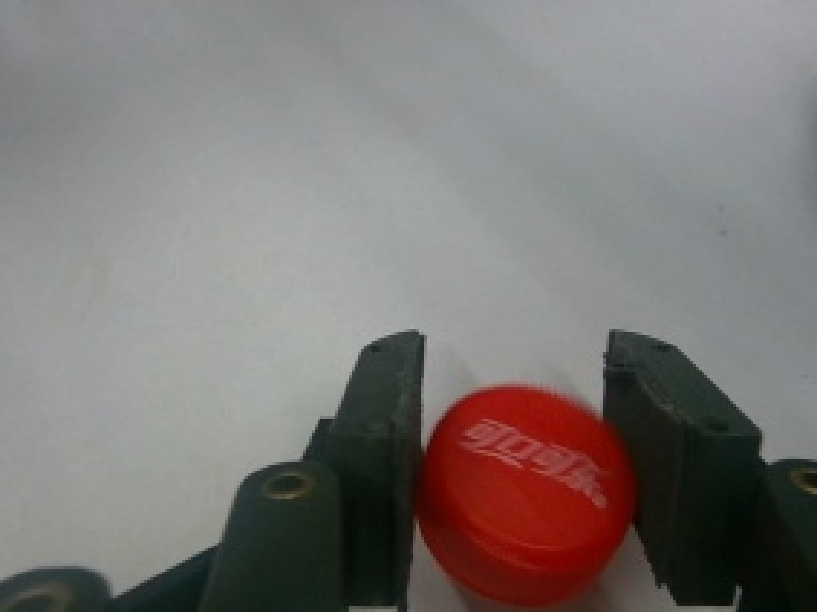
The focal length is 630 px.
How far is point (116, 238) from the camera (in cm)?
14.3
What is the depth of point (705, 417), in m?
0.071
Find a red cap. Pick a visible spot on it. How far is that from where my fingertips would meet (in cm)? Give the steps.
Where the fingertips would meet: pixel (507, 382), depth ≈ 11.2 cm
Red cap: pixel (523, 500), depth ≈ 7.1 cm
Forward = object depth - fingertip depth = 7.1 - 11.2 = -4.1 cm
Right of the fingertips ≈ -0.1 cm
Down from the fingertips ≈ 1.1 cm
Straight-line distance = sqrt(forward^2 + right^2 + down^2) = sqrt((-4.1)^2 + (-0.1)^2 + 1.1^2) = 4.2 cm
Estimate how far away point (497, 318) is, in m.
0.123
